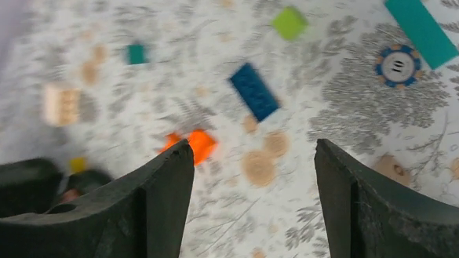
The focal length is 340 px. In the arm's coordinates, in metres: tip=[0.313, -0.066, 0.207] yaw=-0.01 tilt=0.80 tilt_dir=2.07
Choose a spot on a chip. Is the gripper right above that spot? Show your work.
Chip: at (398, 61)
Going straight down, the gripper lands at: (352, 83)
Offset right in the image ~ 0.042 m
Offset up in the image ~ 0.023 m
Image right, in the arm's axes = (cos(yaw), sin(yaw)) = (cos(-0.01), sin(-0.01)) = (1.000, -0.010)
Image up, in the arm's axes = (-sin(yaw), cos(yaw)) = (0.010, 1.000)
Move = offset right * image right + offset up * image up = 0.042 * (1.000, -0.010) + 0.023 * (0.010, 1.000) = (0.042, 0.023) m
Target = tip + move = (0.313, -0.066) + (0.042, 0.023) = (0.355, -0.043) m
Distance to move = sqrt(0.042**2 + 0.023**2) = 0.048 m
Lined up (within 0.02 m)? 0.048 >= 0.02, so no
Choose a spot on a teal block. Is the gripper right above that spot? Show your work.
Teal block: at (427, 35)
Going straight down, the gripper lands at: (352, 83)
Offset right in the image ~ 0.064 m
Offset up in the image ~ 0.048 m
Image right, in the arm's axes = (cos(yaw), sin(yaw)) = (cos(-0.01), sin(-0.01)) = (1.000, -0.010)
Image up, in the arm's axes = (-sin(yaw), cos(yaw)) = (0.010, 1.000)
Move = offset right * image right + offset up * image up = 0.064 * (1.000, -0.010) + 0.048 * (0.010, 1.000) = (0.064, 0.047) m
Target = tip + move = (0.313, -0.066) + (0.064, 0.047) = (0.377, -0.019) m
Distance to move = sqrt(0.064**2 + 0.047**2) = 0.079 m
Lined up (within 0.02 m)? 0.079 >= 0.02, so no
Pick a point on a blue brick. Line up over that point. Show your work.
Blue brick: at (256, 94)
Going straight down, the gripper lands at: (352, 83)
Offset right in the image ~ -0.106 m
Offset up in the image ~ -0.018 m
Image right, in the arm's axes = (cos(yaw), sin(yaw)) = (cos(-0.01), sin(-0.01)) = (1.000, -0.010)
Image up, in the arm's axes = (-sin(yaw), cos(yaw)) = (0.010, 1.000)
Move = offset right * image right + offset up * image up = -0.106 * (1.000, -0.010) + (-0.018) * (0.010, 1.000) = (-0.106, -0.017) m
Target = tip + move = (0.313, -0.066) + (-0.106, -0.017) = (0.207, -0.083) m
Distance to move = sqrt((-0.106)**2 + (-0.017)**2) = 0.107 m
Lined up to begin with (within 0.02 m)? 0.107 >= 0.02, so no
